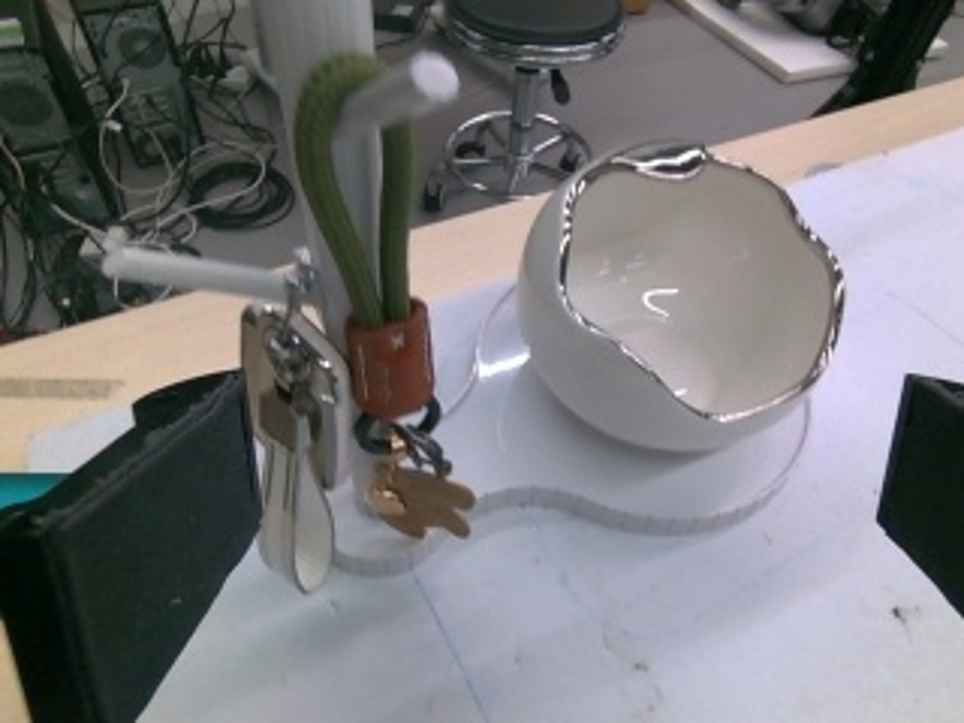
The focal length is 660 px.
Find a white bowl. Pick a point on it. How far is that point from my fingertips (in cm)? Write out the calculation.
Where the fingertips would meet: pixel (559, 404), depth ≈ 11.4 cm
White bowl: pixel (682, 278), depth ≈ 32.7 cm
Forward = object depth − fingertip depth = 32.7 − 11.4 = 21.3 cm
Right of the fingertips ≈ 8.0 cm
Down from the fingertips ≈ -4.9 cm
Total distance = √(forward² + right² + down²) = √(21.3² + 8.0² + (-4.9)²) = 23.3 cm
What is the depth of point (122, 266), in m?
0.147
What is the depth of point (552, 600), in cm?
26.4
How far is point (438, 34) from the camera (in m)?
2.025
